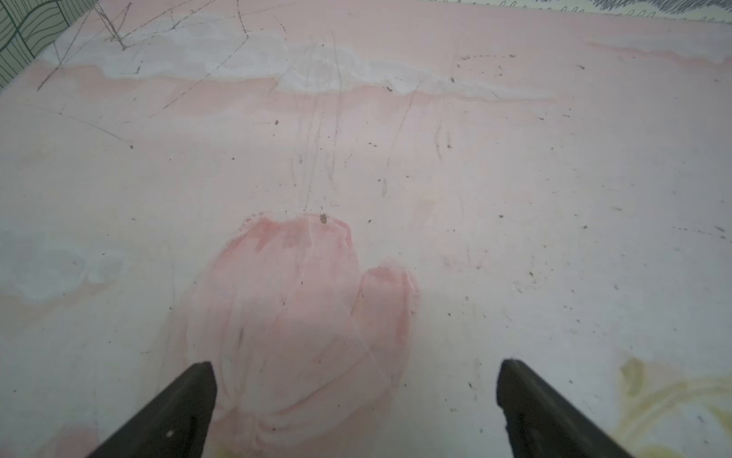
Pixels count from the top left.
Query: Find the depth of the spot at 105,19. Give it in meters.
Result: Approx. 0.283 meters
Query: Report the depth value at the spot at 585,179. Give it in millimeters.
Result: Approx. 211 millimeters
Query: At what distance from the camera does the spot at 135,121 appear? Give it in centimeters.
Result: Approx. 21.6 centimeters
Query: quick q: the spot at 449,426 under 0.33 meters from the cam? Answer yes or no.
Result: Yes
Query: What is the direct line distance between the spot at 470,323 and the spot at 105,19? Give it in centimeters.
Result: Approx. 41.6 centimeters
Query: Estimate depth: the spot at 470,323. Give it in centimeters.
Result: Approx. 15.7 centimeters
